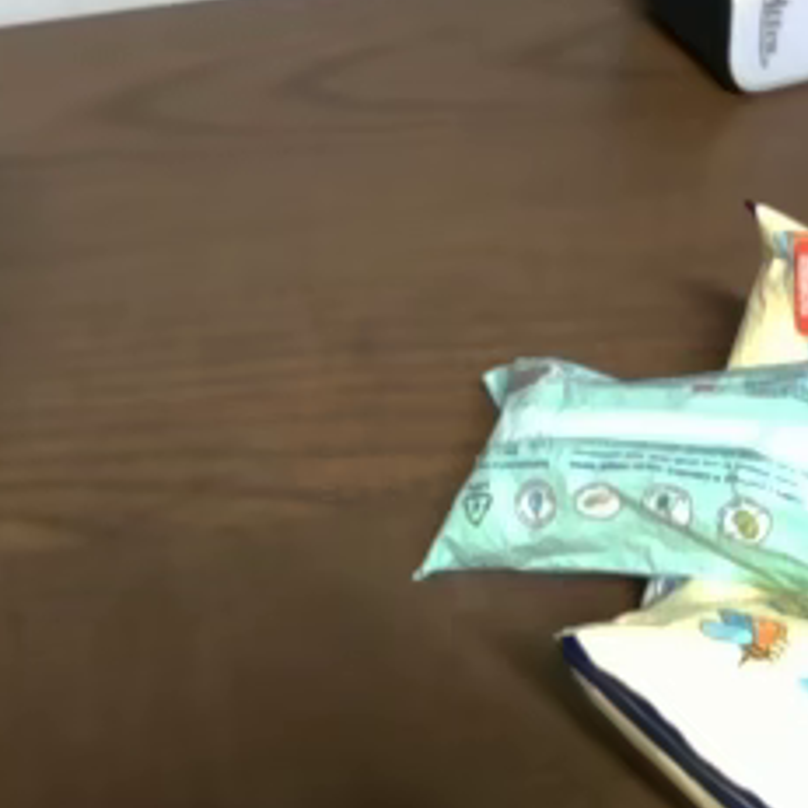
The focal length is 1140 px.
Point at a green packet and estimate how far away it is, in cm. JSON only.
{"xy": [715, 477], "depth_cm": 28.4}
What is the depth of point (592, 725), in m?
0.292
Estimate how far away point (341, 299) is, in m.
0.419
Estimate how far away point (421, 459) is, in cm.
36.1
